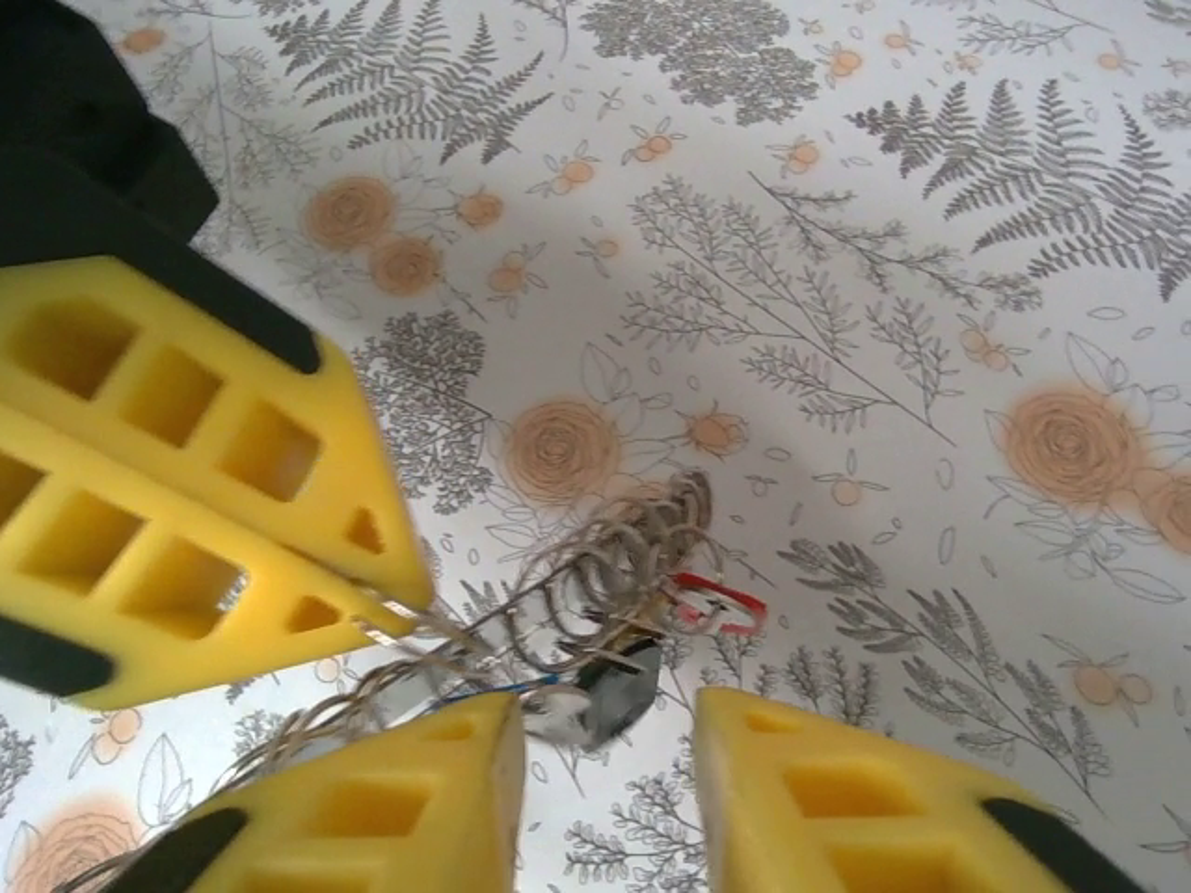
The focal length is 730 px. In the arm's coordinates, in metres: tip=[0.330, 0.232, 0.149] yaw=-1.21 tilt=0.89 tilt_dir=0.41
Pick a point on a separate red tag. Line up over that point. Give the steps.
Separate red tag: pixel (700, 596)
Where the gripper would land: (637, 761)
Offset right in the picture ≈ 0.022 m
Offset up in the picture ≈ 0.048 m
Picture right, in the arm's axes = (cos(yaw), sin(yaw)) = (cos(-1.21), sin(-1.21)) = (0.353, -0.936)
Picture up, in the arm's axes = (-sin(yaw), cos(yaw)) = (0.936, 0.353)
Move = offset right × picture right + offset up × picture up = 0.022 × (0.353, -0.936) + 0.048 × (0.936, 0.353) = (0.053, -0.004) m
New position = tip + move = (0.330, 0.232) + (0.053, -0.004) = (0.383, 0.228) m
Distance to move = √(0.053² + (-0.004)²) = 0.053 m
Lined up to begin with (within 0.02 m)? 0.053 ≥ 0.02, so no
